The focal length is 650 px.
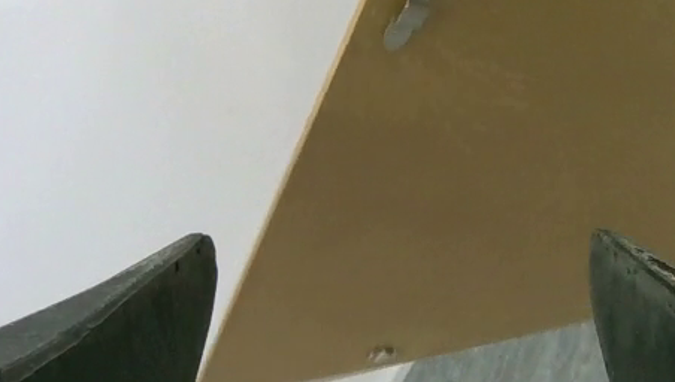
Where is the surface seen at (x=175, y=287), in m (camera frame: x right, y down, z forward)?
(-0.030, 0.018, 0.125)

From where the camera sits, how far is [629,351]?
0.380 ft

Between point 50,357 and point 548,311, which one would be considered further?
point 548,311

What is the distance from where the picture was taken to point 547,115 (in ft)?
0.701

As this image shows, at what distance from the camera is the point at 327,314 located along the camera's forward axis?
0.253m

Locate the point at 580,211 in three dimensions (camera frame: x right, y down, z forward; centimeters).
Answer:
(10.4, 0.9, 26.9)

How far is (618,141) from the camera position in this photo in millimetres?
240

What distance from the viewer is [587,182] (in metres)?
0.253

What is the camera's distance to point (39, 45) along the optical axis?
1.771ft

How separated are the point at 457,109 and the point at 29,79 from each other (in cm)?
45.9

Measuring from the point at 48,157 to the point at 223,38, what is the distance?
180mm

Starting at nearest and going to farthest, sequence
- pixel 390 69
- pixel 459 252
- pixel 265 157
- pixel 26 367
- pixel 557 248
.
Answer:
pixel 26 367, pixel 390 69, pixel 459 252, pixel 557 248, pixel 265 157

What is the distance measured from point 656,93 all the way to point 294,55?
418 millimetres

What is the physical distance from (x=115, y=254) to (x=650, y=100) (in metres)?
0.522

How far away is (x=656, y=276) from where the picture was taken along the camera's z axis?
107 millimetres

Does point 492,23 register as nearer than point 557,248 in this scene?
Yes

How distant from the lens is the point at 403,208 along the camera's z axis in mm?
221

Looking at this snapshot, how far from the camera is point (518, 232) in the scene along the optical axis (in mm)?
263

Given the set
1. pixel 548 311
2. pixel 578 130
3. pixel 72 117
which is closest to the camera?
pixel 578 130

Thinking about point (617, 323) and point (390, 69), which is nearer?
point (617, 323)

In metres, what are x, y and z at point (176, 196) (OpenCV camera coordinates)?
(-0.148, 0.004, 0.623)

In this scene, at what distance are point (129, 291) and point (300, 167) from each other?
86 millimetres

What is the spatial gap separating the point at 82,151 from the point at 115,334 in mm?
519
